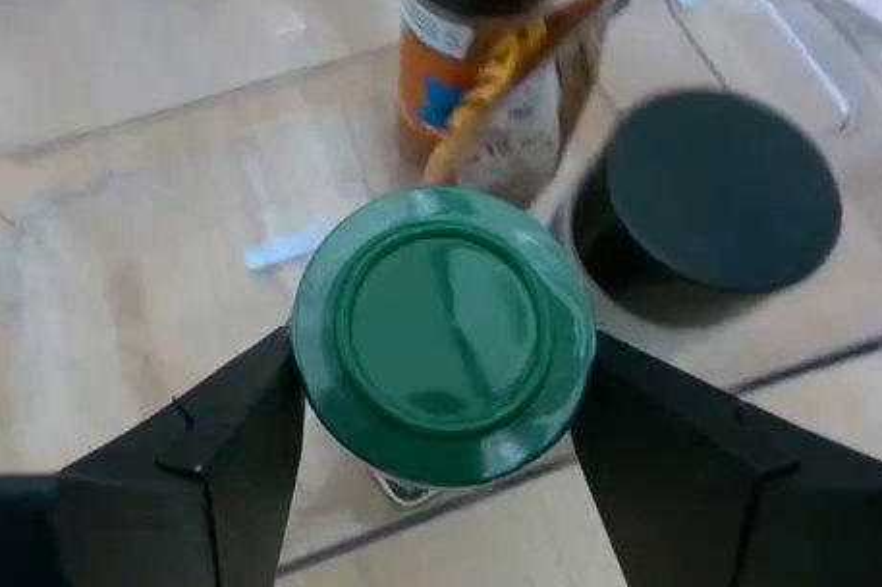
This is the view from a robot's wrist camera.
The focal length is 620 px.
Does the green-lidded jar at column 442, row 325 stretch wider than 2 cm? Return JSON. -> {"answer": true}
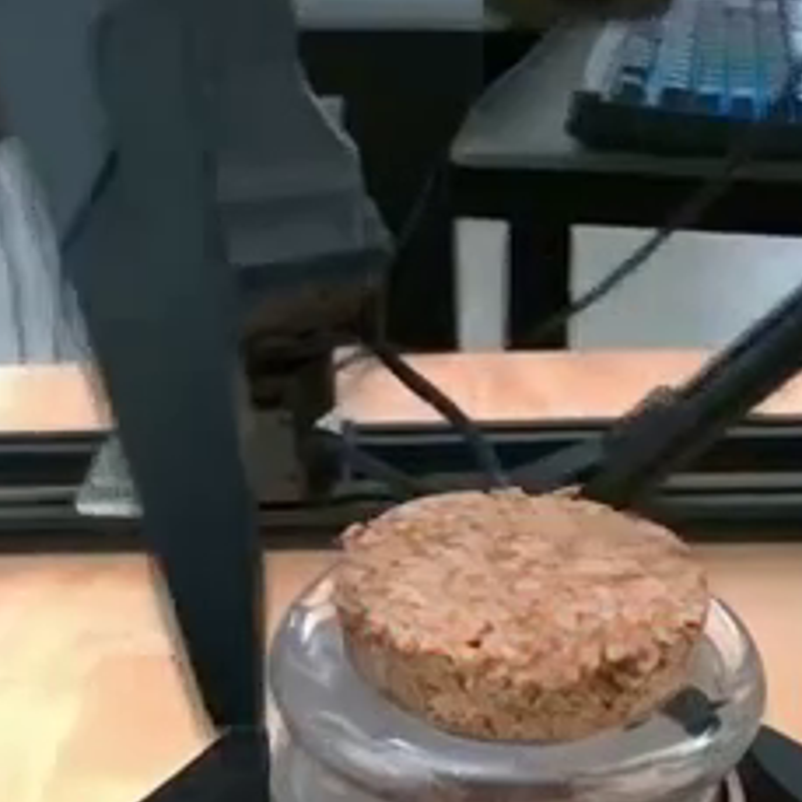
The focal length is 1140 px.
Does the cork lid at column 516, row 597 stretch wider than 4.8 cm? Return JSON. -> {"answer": false}
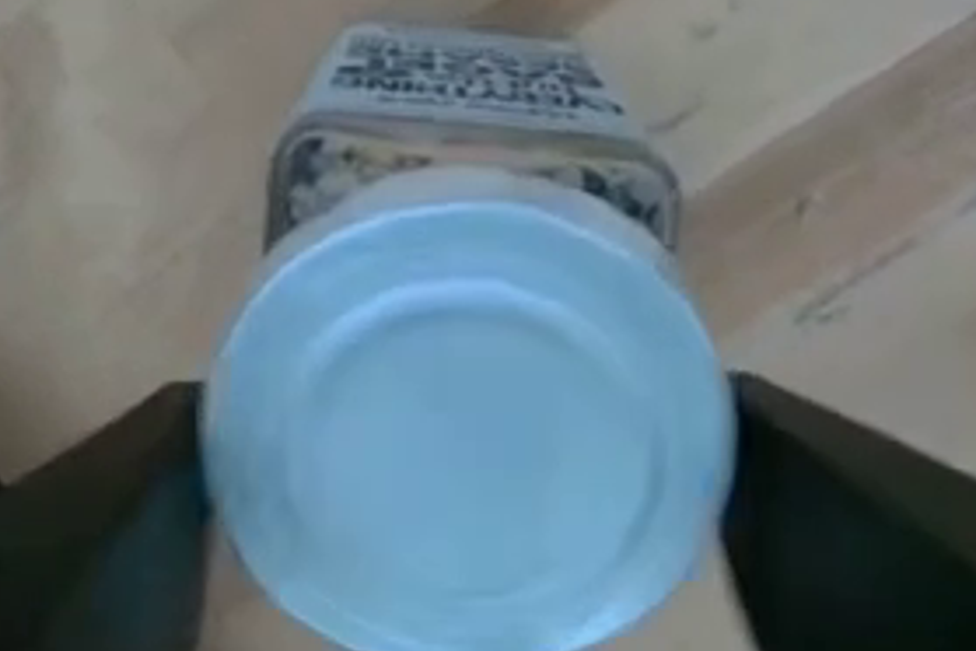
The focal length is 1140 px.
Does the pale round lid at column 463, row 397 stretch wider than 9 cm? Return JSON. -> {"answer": false}
